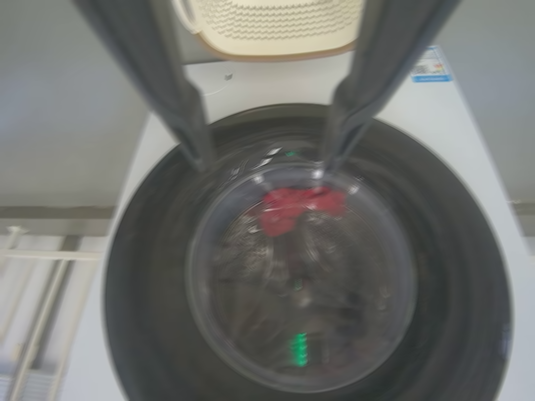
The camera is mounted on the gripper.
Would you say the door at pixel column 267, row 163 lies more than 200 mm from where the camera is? yes
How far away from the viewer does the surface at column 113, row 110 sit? 734 mm
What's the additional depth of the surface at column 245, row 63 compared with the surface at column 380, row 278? 185 mm
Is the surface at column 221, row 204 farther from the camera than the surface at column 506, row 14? no
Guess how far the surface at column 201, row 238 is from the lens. 387 mm
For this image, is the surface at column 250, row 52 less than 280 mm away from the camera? no
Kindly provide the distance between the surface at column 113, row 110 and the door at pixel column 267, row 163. 553 mm
